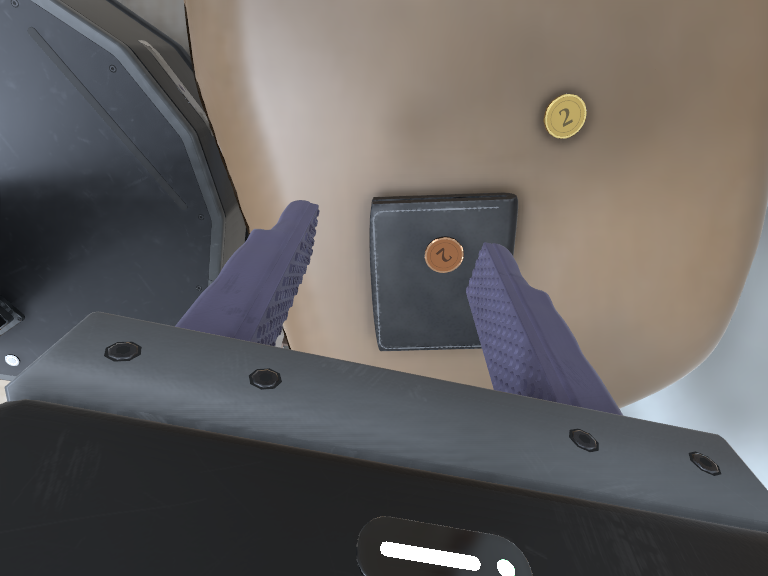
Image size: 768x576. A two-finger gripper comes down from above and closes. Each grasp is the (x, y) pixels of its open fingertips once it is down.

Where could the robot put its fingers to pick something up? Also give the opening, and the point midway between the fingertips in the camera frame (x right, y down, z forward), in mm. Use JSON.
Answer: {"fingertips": [[543, 153], [583, 74]], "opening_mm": 46, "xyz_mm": [106, -102, 272]}

